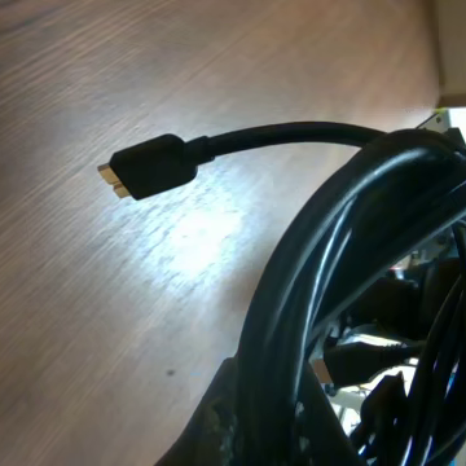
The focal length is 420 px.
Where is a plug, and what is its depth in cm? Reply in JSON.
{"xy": [148, 168], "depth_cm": 14.2}
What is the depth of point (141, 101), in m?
0.254
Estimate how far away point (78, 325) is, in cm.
23.2
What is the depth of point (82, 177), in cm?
22.7
